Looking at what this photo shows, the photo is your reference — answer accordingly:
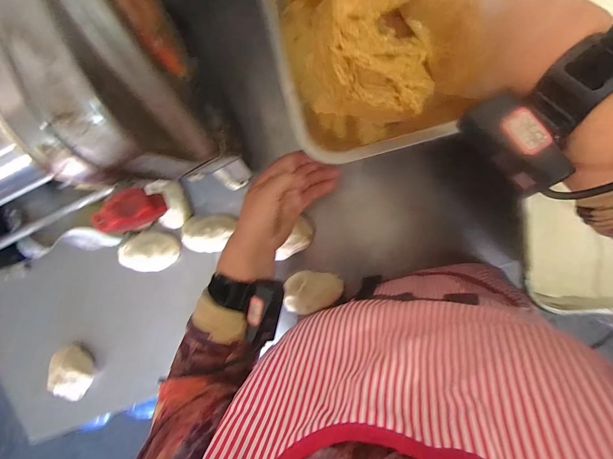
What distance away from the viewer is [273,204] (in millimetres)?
337

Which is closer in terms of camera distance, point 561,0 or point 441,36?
point 561,0

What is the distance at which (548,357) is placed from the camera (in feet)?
0.88

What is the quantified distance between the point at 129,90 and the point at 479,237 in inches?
22.55

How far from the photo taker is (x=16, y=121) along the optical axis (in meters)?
0.16

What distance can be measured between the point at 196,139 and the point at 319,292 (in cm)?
30.9

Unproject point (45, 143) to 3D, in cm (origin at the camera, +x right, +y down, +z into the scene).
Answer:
(-13.7, -4.5, 16.5)

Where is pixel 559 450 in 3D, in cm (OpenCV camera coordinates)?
(16.6, 14.6, 20.7)

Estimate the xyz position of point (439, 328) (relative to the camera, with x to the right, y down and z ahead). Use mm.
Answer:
(132, 99, 312)

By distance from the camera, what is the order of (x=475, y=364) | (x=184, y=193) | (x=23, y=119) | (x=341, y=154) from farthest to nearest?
(x=184, y=193) > (x=341, y=154) > (x=475, y=364) > (x=23, y=119)

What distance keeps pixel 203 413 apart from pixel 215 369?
75 mm

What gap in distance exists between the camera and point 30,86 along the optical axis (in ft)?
0.52

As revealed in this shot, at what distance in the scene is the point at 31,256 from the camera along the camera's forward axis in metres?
0.36

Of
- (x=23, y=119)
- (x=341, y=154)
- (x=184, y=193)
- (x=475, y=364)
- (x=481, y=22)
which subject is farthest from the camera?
(x=184, y=193)

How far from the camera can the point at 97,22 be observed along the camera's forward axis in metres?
0.17

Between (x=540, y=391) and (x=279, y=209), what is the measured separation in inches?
10.96

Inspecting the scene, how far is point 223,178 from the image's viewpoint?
447mm

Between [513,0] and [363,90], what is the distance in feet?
0.32

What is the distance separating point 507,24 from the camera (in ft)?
0.63

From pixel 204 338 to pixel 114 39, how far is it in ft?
0.93

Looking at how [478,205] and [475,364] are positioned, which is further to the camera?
[478,205]

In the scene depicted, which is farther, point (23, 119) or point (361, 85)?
point (361, 85)

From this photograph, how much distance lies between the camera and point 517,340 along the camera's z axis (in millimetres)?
292
